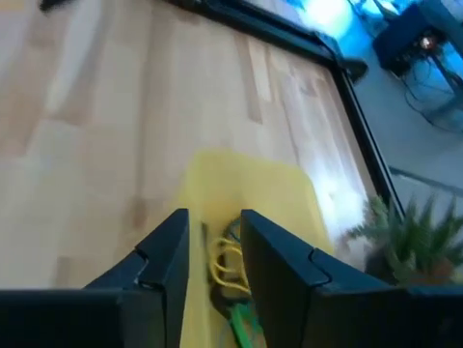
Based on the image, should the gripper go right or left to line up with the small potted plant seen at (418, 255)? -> right
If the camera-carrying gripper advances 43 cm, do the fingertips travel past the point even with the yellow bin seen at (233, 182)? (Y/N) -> Y
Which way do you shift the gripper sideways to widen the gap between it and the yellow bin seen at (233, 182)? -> left
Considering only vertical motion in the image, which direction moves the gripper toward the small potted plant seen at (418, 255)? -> down
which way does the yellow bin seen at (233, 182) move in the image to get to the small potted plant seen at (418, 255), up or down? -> down
